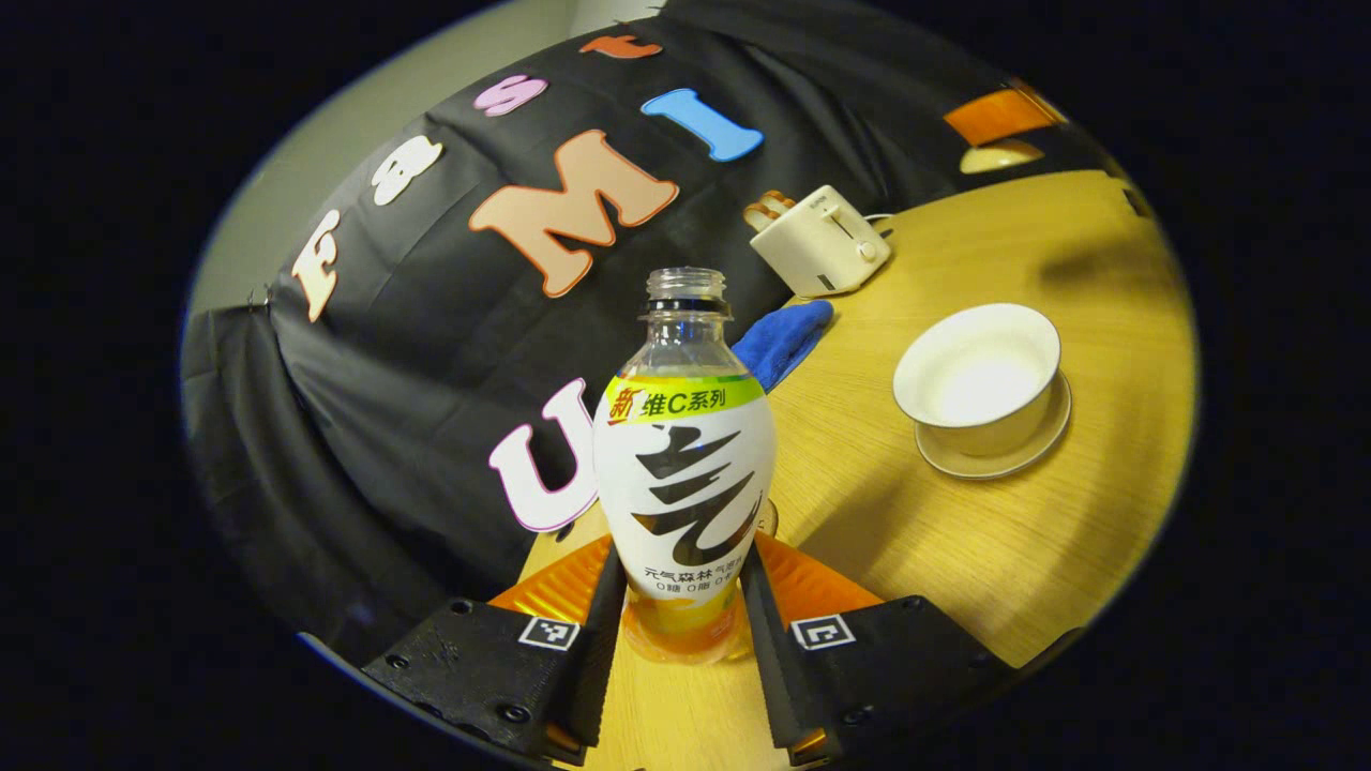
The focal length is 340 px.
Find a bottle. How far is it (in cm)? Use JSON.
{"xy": [682, 413], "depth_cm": 8.7}
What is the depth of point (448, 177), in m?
0.529
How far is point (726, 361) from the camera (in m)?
0.099
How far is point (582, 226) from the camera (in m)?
0.598
